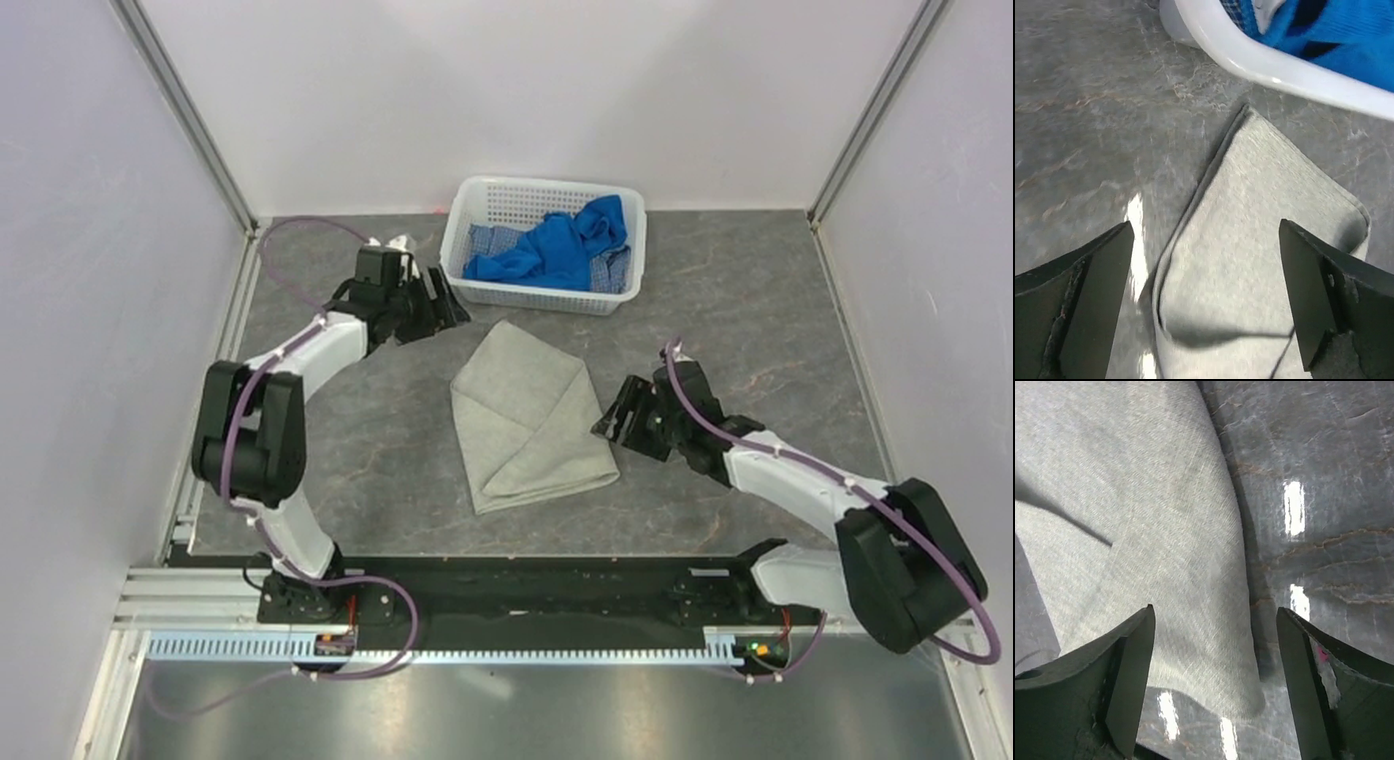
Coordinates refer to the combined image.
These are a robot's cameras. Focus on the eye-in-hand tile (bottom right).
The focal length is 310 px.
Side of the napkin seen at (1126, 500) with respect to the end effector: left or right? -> left
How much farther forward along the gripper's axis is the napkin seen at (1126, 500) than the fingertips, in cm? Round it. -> 9 cm
